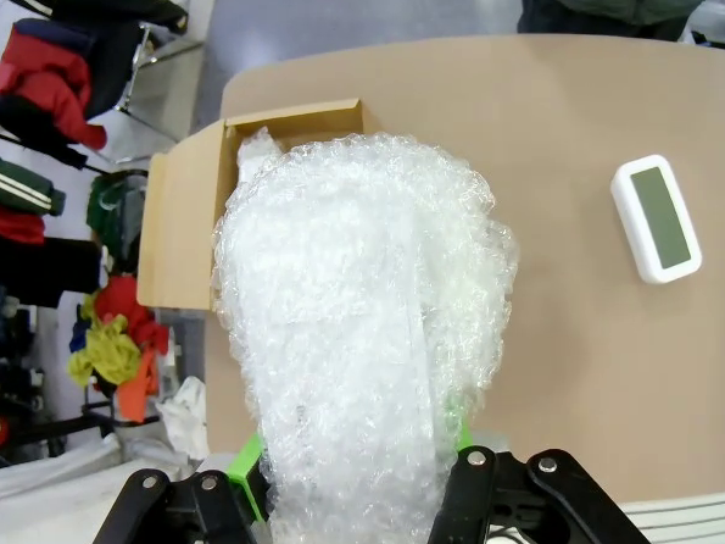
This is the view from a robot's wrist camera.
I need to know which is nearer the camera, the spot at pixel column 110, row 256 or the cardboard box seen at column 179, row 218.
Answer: The nearer one is the cardboard box seen at column 179, row 218.
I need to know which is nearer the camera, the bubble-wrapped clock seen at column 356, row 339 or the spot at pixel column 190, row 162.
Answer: The nearer one is the bubble-wrapped clock seen at column 356, row 339.
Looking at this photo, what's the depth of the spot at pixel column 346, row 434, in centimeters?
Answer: Somewhere near 10.5 centimeters.
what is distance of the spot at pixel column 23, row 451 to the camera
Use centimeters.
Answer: Somewhere near 187.3 centimeters.
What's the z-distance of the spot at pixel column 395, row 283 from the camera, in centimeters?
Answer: The camera is 9.9 centimeters from the spot at pixel column 395, row 283.
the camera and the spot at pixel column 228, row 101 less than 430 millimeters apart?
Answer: No
